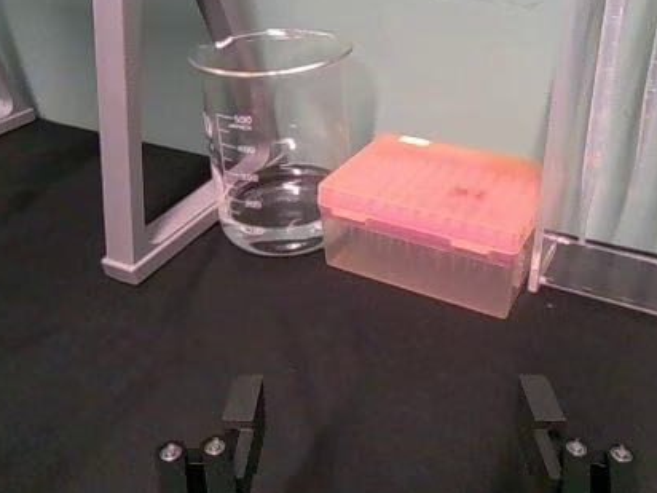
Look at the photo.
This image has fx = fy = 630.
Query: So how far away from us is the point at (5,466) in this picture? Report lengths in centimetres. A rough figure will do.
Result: 27 centimetres.
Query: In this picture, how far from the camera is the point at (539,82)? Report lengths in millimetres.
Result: 351 millimetres.
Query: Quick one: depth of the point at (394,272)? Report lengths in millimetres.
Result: 352 millimetres.
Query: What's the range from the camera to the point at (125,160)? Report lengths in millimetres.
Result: 347 millimetres.
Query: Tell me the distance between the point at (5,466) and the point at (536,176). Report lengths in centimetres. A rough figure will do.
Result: 29 centimetres.
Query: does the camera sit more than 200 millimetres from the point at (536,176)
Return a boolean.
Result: True
